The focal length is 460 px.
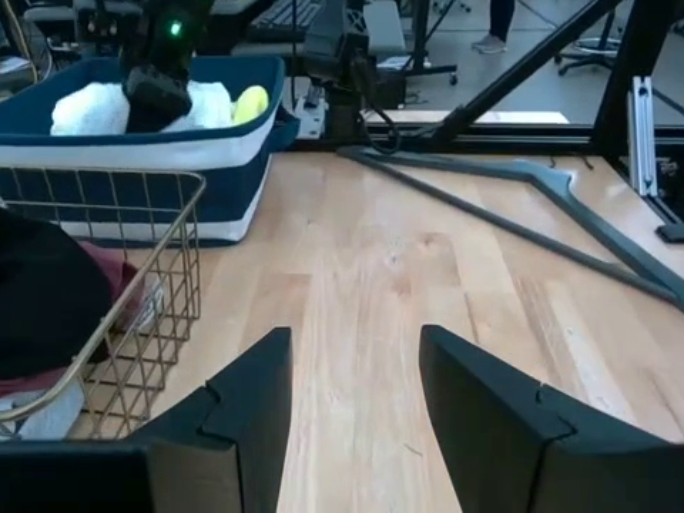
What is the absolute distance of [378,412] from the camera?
31.9 centimetres

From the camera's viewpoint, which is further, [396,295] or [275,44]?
[275,44]

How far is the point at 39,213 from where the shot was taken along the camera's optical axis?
43.0cm

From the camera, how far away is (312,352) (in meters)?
0.363

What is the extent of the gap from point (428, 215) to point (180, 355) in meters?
0.310

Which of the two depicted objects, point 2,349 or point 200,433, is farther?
point 2,349

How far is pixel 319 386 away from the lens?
13.21 inches

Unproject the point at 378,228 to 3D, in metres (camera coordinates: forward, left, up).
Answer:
(0.508, -0.038, 0.030)

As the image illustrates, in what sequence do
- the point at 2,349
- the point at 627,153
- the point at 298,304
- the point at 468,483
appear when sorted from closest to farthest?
the point at 468,483 < the point at 2,349 < the point at 298,304 < the point at 627,153

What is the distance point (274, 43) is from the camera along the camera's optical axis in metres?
0.961

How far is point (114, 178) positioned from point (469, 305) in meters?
0.337

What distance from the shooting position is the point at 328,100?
656mm

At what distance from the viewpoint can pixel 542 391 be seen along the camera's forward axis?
0.244 feet

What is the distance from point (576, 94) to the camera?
3.435 metres

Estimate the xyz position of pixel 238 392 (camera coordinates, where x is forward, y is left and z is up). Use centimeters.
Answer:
(7.1, 1.6, -2.1)

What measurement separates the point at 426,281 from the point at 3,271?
0.332 metres

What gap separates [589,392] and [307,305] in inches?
8.82

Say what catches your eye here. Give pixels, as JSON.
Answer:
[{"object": "wire basket", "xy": [158, 308]}]
